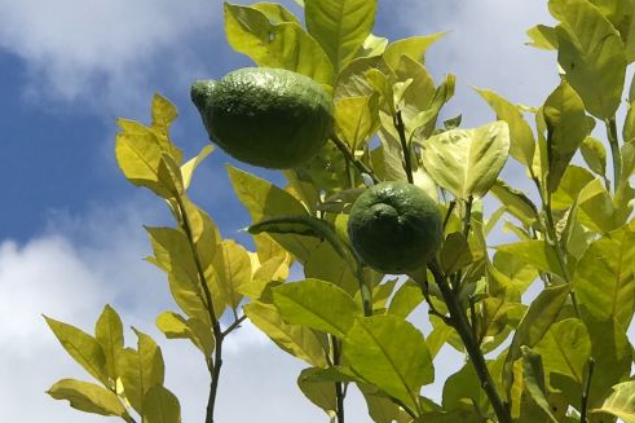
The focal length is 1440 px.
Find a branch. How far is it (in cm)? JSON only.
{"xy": [404, 145], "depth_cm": 98.4}
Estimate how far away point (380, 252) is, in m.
0.90
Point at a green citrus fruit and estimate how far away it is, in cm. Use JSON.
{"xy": [265, 115], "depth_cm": 90.2}
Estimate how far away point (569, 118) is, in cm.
100.6
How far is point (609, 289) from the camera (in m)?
0.97
